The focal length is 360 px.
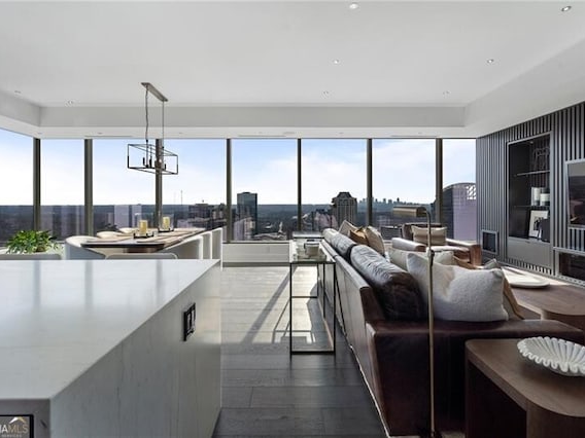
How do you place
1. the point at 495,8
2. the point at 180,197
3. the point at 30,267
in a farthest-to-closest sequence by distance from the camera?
the point at 180,197 → the point at 495,8 → the point at 30,267

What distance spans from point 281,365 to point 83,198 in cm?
670

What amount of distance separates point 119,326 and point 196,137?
7.02m

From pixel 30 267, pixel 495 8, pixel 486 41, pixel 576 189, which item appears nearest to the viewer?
pixel 30 267

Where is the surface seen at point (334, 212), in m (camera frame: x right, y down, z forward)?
(0.88, -0.14, 7.66)

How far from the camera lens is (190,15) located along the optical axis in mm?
3488

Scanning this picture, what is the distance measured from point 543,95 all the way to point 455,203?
3.30 m

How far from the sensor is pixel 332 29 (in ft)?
12.3

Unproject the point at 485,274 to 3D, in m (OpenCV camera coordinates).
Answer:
(1.04, 0.30, 1.95)

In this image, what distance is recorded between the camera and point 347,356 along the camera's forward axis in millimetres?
2958

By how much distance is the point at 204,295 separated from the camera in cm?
172

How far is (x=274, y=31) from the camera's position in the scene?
380 cm

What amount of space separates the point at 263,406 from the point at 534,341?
1512 millimetres

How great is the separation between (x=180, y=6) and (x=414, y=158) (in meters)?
5.72

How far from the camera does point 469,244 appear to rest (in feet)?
20.7

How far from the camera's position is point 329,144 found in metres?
7.78

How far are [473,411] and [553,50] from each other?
443cm

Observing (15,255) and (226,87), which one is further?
(226,87)

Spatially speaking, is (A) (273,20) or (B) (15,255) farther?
(A) (273,20)

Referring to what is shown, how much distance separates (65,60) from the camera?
4.52 m

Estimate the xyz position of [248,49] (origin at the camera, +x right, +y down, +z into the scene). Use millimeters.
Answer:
(-508, -1968, 4230)

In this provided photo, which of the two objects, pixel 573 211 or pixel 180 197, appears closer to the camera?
pixel 573 211

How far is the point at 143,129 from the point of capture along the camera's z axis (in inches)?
264
